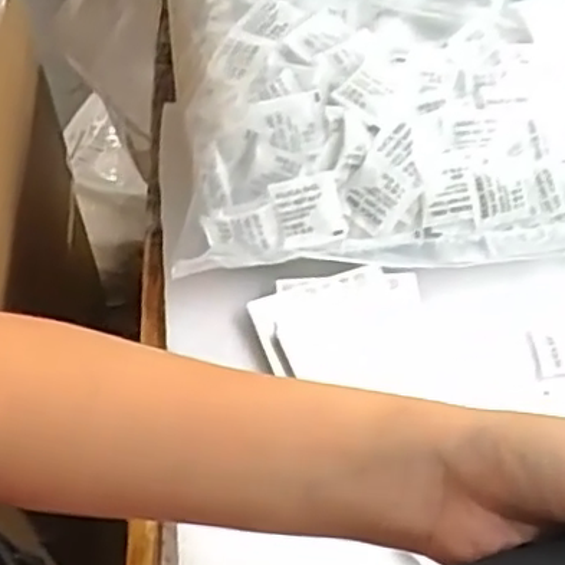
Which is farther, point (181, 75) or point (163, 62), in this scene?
point (163, 62)

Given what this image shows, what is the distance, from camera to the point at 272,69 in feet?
1.774

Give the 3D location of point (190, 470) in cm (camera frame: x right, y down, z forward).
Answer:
(-3.3, 6.9, 30.1)

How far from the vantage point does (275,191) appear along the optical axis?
51.1 cm

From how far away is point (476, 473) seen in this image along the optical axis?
0.862ft

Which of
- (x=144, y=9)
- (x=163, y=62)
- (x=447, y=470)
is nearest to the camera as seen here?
(x=447, y=470)

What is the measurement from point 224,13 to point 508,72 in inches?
7.83

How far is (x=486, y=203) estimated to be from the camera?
1.723 feet

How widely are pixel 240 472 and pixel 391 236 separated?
0.862 feet

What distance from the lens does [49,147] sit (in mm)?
1024

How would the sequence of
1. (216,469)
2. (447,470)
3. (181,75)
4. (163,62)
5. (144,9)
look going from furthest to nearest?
(144,9) → (163,62) → (181,75) → (216,469) → (447,470)

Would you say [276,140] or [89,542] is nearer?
[276,140]

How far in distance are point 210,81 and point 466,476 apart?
1.221 ft

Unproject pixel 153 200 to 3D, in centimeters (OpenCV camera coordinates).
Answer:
(-9.1, -5.7, 59.3)

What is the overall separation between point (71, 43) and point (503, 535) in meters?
1.080

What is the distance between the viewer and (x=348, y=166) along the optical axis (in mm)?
515

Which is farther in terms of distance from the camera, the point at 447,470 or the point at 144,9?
the point at 144,9

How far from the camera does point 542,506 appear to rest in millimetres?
254

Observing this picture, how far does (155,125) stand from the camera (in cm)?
63.5

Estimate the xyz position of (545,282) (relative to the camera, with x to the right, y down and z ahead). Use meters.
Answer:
(0.169, 0.000, 0.526)

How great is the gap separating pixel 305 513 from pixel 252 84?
32.7cm

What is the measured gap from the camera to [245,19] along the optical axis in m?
0.572

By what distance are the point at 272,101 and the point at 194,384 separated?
0.264 meters
